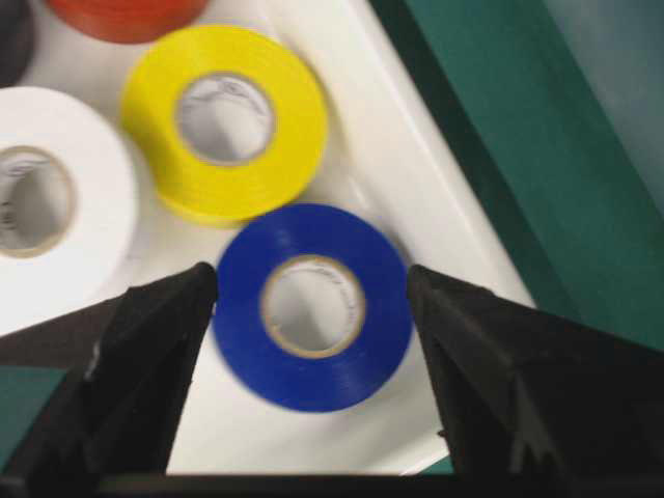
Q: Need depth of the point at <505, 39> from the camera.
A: 0.293 m
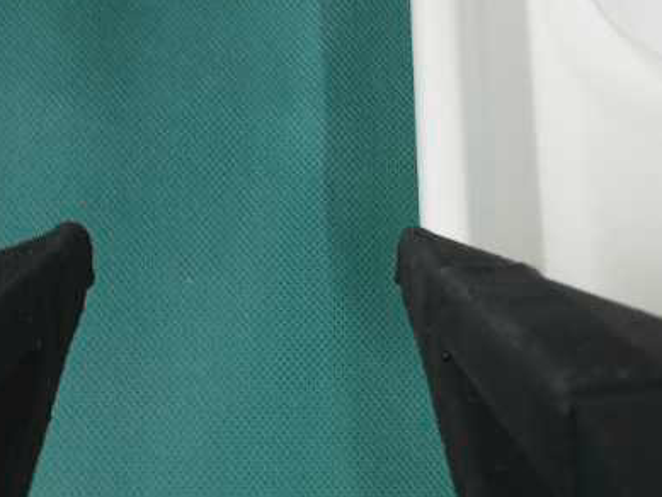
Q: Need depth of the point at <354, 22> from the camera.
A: 0.275 m
